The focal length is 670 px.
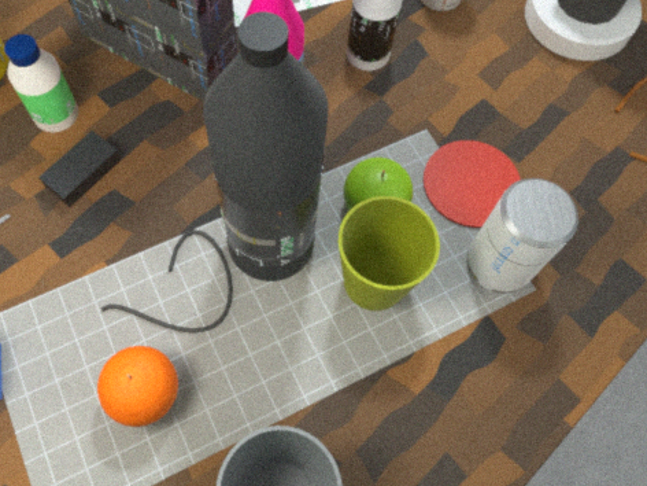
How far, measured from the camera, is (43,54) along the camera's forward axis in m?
0.638

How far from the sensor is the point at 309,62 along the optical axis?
2.519 ft

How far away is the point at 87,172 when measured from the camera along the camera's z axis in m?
0.671

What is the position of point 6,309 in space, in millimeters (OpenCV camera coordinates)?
(-306, 64, 631)

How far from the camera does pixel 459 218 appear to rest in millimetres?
692

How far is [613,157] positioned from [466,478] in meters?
0.383

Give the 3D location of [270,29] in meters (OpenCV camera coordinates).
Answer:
(-0.031, -0.127, 0.391)

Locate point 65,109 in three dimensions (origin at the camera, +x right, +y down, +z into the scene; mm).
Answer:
(-275, -142, 691)

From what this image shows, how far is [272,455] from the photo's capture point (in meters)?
0.562

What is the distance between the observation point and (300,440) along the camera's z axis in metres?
0.513

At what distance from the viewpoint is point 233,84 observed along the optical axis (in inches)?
16.51

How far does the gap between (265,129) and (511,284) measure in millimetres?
322

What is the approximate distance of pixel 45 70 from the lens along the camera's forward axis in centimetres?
63.9

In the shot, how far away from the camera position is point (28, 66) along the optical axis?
62.5cm
